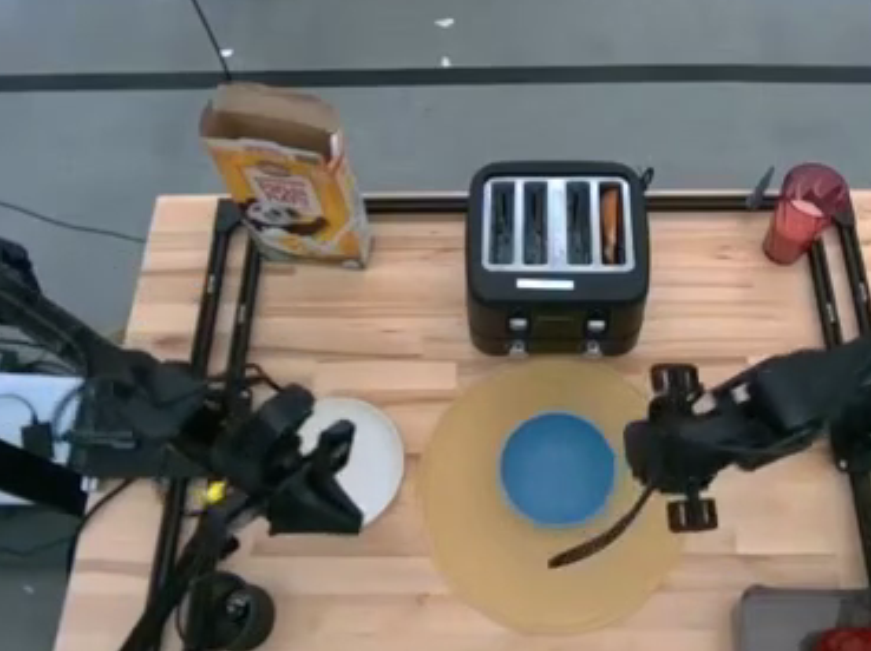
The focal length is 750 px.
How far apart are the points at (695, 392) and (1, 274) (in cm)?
71.1
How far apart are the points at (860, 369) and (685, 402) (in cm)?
21.6
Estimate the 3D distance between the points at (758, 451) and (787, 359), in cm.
8.8
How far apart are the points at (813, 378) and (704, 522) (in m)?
0.218
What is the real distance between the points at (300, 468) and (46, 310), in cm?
29.3
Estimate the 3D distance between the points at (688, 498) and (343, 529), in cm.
35.4
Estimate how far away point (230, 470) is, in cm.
67.4
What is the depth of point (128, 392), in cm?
63.3
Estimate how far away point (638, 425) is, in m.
0.772
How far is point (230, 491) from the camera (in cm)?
61.7
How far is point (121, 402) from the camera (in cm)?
62.9
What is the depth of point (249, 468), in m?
0.661
